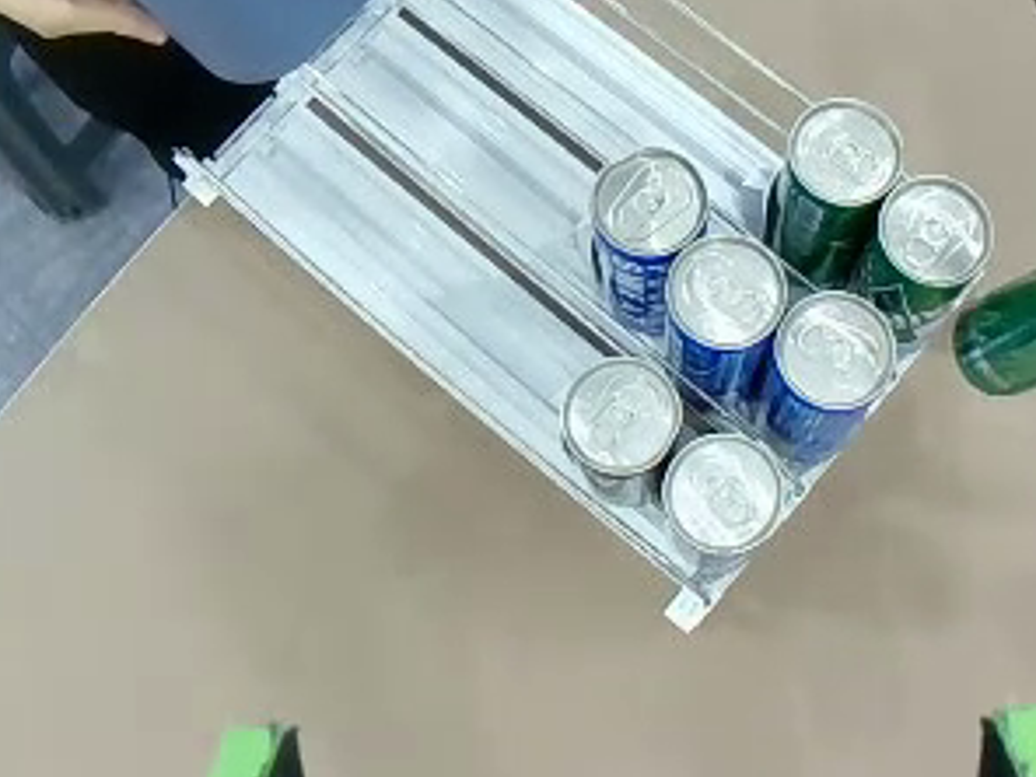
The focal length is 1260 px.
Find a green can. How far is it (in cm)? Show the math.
Position in the image: (845, 155)
Opposite edges: (786, 170), (876, 210)
Size in the image = √((876 - 786)² + (210 - 170)²) = 98 px
Physical size ≈ 4.3 cm
Distance from the camera = focal length · physical size / size in the image = 1260 · 4.3 / 98 = 55.3 cm
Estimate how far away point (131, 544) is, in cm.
64.8
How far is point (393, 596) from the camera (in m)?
0.642
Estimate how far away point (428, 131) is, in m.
0.698
